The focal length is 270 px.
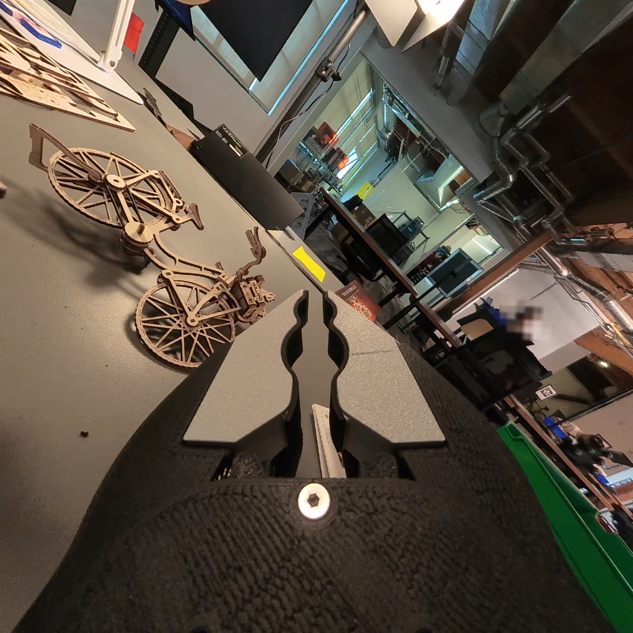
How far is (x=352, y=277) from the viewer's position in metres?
3.075

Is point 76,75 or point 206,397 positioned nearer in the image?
point 206,397

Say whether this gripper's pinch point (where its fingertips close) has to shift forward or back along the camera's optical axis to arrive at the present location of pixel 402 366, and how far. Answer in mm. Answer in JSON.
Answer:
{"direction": "back", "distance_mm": 67}

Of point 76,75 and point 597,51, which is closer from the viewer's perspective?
point 76,75

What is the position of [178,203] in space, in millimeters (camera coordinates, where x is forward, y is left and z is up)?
(218, 113, 93)

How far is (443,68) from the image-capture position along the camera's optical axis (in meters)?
3.493

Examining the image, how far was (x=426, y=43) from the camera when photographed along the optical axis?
373.8 centimetres

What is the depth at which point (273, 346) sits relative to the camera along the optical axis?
94 mm

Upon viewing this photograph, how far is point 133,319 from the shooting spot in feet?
0.543

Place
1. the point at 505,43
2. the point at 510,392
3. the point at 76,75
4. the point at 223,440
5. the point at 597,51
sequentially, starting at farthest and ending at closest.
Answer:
the point at 505,43
the point at 597,51
the point at 510,392
the point at 76,75
the point at 223,440

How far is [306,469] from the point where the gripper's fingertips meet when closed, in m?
0.126

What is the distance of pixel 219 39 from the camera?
9.990ft

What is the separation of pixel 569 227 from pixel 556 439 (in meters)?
3.184

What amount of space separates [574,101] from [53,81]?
4.517 m

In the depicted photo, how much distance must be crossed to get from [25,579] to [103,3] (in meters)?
3.362

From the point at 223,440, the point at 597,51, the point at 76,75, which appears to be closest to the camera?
the point at 223,440

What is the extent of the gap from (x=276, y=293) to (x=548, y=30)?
4.403 m

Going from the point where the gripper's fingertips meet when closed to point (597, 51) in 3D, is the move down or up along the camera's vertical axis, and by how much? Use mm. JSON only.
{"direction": "up", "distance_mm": 2570}

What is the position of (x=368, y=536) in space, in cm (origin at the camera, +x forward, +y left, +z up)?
(4.5, -0.9, -3.8)

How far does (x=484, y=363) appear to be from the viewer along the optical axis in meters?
1.856

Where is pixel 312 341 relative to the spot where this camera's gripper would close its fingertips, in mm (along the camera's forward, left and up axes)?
(171, 5, -44)

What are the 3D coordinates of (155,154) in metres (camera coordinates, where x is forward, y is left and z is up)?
(0.353, 0.214, 0.216)

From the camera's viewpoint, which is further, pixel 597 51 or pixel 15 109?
pixel 597 51

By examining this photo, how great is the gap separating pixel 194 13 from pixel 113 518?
4.285 metres

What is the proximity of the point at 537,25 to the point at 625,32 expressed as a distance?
0.771 m

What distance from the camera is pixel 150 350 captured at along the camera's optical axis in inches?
6.23

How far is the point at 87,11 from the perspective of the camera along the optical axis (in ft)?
6.211
